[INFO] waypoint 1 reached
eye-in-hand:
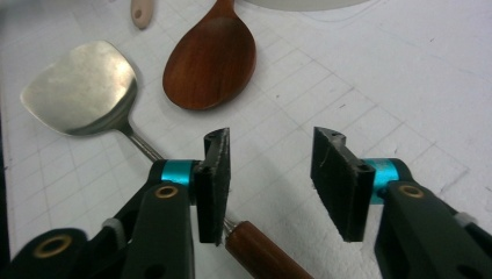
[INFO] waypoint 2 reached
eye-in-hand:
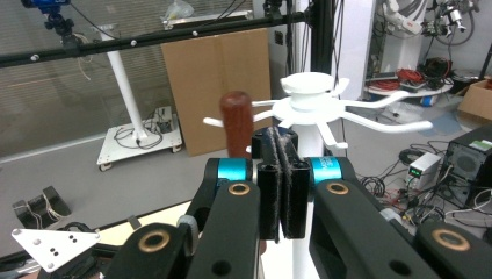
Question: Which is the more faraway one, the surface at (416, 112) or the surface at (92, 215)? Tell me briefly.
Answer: The surface at (416, 112) is deeper.

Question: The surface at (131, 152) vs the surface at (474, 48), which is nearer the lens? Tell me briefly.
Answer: Going with the surface at (131, 152).

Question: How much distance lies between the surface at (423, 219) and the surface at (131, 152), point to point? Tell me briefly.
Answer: About 2.011 meters.

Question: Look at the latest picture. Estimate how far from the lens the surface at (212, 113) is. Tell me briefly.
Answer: 1.931 meters or so.

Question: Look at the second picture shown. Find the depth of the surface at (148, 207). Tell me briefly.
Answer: Maybe 1.597 meters.

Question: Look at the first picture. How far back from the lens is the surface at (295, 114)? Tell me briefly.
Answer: Close to 0.169 meters.

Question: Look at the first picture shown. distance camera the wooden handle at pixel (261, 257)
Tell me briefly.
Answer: It's roughly 0.110 meters from the lens.

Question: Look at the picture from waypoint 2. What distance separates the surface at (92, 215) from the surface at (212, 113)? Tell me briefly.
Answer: Roughly 1.042 meters in a straight line.

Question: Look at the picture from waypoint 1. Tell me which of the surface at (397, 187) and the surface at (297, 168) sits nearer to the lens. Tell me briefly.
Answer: The surface at (397, 187) is closer to the camera.

